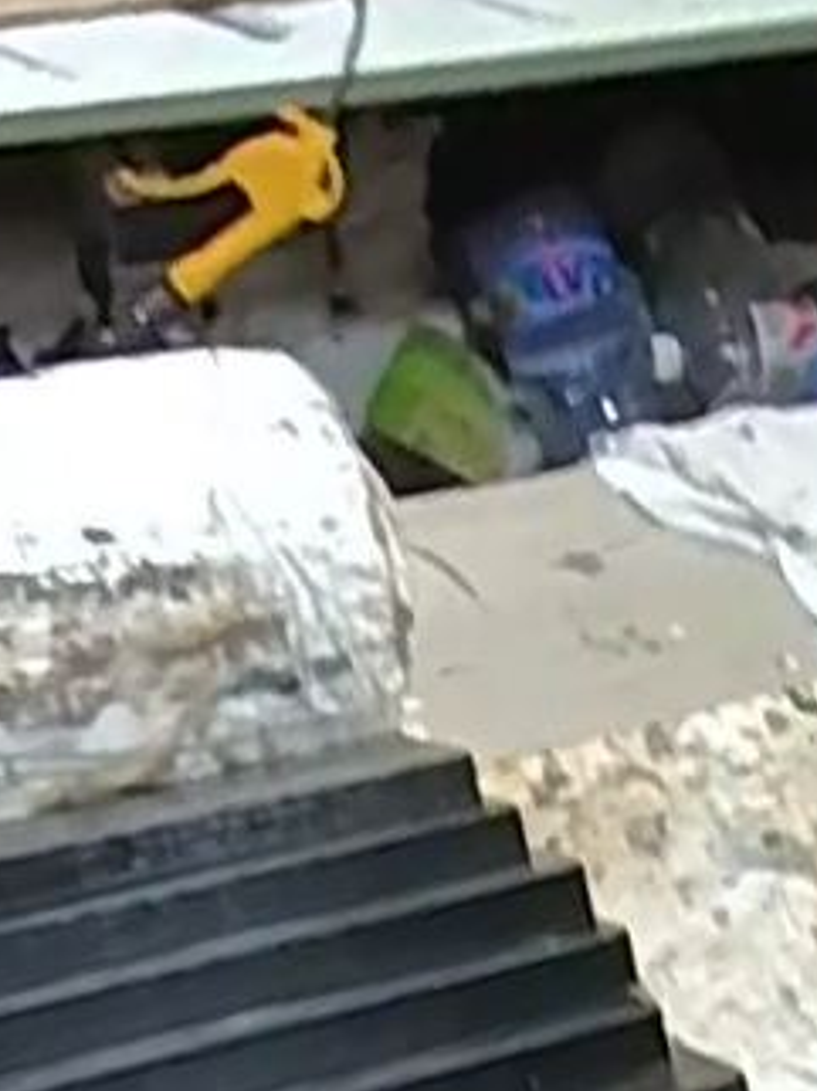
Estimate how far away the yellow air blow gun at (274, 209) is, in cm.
119.3
